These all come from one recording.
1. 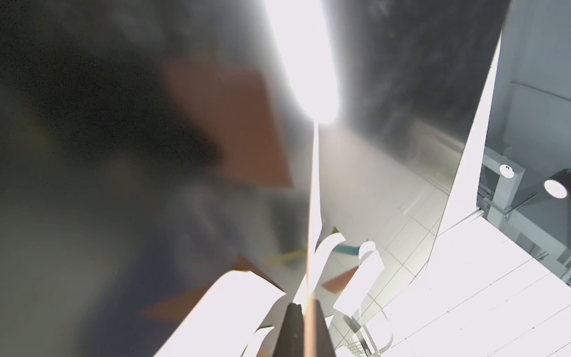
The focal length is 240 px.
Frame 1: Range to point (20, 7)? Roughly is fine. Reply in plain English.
Relative to the camera, point (20, 7) sits at a depth of 5 centimetres.
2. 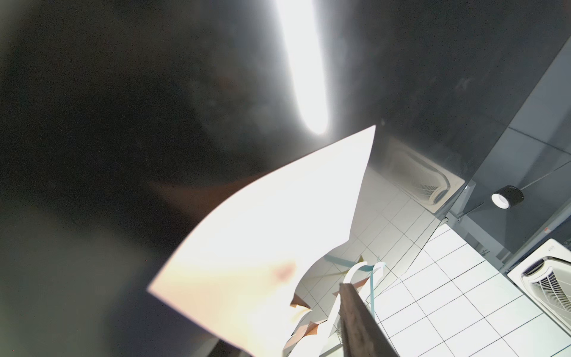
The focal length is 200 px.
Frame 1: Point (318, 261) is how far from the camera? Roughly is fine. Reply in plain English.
As far as I can tell, point (318, 261) is 21 centimetres from the camera.
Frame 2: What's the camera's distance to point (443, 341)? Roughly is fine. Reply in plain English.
As far as I can tell, point (443, 341) is 71 centimetres from the camera.
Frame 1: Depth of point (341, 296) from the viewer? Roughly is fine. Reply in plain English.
Relative to the camera, point (341, 296) sits at a depth of 31 centimetres.
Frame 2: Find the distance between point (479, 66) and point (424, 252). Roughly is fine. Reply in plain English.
A string stretched from point (479, 66) to point (424, 252) would measure 102 centimetres.
